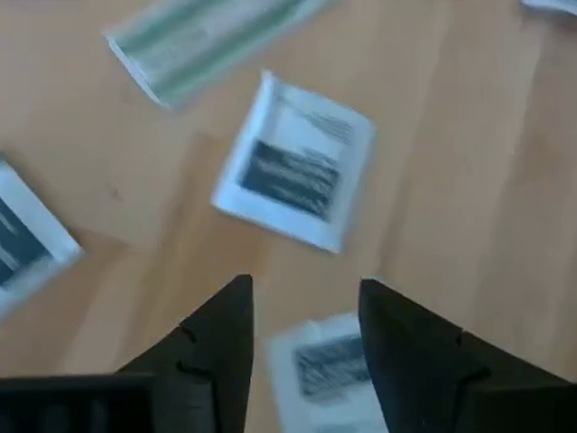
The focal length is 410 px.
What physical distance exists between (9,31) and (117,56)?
0.038 meters

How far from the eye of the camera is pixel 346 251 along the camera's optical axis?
0.551 ft

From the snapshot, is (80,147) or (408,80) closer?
(80,147)

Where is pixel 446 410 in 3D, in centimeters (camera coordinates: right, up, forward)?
(2.5, -3.1, 6.5)

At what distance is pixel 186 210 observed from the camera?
0.510ft

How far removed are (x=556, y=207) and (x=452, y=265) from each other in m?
0.058

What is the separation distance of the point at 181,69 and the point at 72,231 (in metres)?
0.073

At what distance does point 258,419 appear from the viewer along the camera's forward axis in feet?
0.522

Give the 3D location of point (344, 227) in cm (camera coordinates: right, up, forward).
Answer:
(2.3, -0.4, 16.8)

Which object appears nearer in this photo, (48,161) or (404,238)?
(48,161)

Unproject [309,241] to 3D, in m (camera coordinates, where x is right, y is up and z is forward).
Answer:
(0.008, -0.010, 0.165)

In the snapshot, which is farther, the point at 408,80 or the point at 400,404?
the point at 408,80

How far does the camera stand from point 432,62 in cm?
17.8

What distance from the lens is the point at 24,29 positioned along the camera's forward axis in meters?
0.145

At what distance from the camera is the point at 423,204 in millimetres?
175

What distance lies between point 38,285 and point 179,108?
0.272 ft

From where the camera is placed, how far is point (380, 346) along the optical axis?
90mm

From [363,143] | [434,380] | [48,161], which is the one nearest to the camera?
[434,380]

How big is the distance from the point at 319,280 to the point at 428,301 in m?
0.049

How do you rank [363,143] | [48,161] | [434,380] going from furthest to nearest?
1. [363,143]
2. [48,161]
3. [434,380]

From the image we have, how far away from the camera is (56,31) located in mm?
147

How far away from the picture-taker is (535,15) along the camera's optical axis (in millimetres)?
188

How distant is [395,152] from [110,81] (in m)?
0.116
